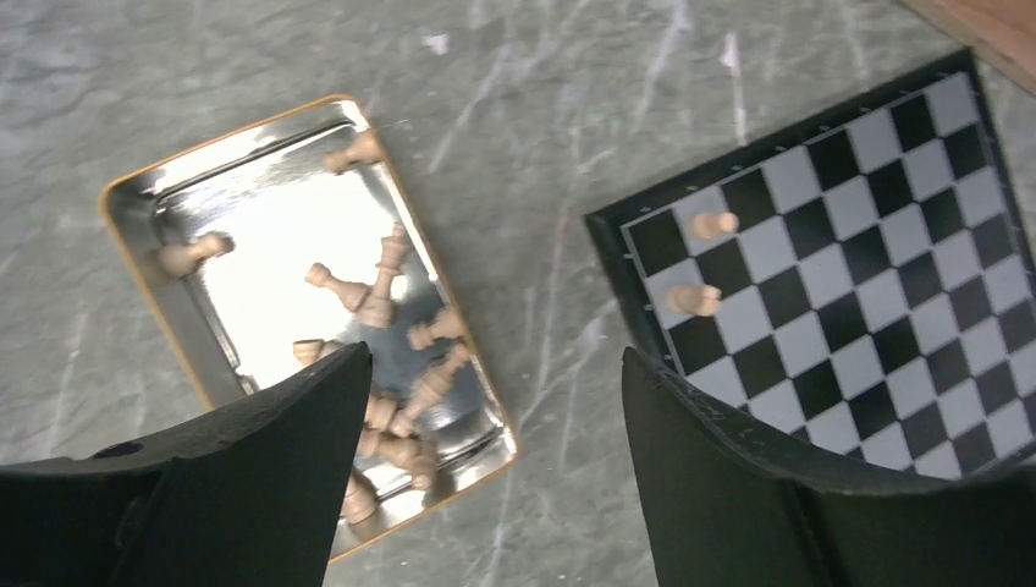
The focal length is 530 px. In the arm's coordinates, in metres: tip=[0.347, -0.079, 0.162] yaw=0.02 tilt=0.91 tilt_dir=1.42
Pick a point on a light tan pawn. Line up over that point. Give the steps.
Light tan pawn: at (433, 384)
Where the gripper would land: (451, 331)
Gap right in the picture ≈ -0.009 m
Gap up in the picture ≈ -0.028 m
Picture right, in the arm's axes = (cos(yaw), sin(yaw)) = (cos(0.02), sin(0.02)) = (1.000, 0.020)
Picture up, in the arm's axes = (-sin(yaw), cos(yaw)) = (-0.020, 1.000)
Move = gap right * picture right + gap up * picture up = -0.009 * (1.000, 0.020) + (-0.028) * (-0.020, 1.000) = (-0.008, -0.028) m
Target = tip + move = (0.347, -0.079) + (-0.008, -0.028) = (0.339, -0.107) m
Distance to move = sqrt((-0.008)^2 + (-0.028)^2) = 0.029 m
Already lined up (within 0.02 m)? 0.029 >= 0.02, so no
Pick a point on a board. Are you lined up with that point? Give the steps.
Board: at (865, 343)
Where the gripper would land: (451, 331)
Gap right in the picture ≈ 0.261 m
Gap up in the picture ≈ -0.008 m
Picture right, in the arm's axes = (cos(yaw), sin(yaw)) = (cos(0.02), sin(0.02)) = (1.000, 0.020)
Picture up, in the arm's axes = (-sin(yaw), cos(yaw)) = (-0.020, 1.000)
Move = gap right * picture right + gap up * picture up = 0.261 * (1.000, 0.020) + (-0.008) * (-0.020, 1.000) = (0.261, -0.003) m
Target = tip + move = (0.347, -0.079) + (0.261, -0.003) = (0.608, -0.082) m
Distance to move = sqrt(0.261^2 + (-0.003)^2) = 0.261 m
Lined up (within 0.02 m)? 0.261 >= 0.02, so no
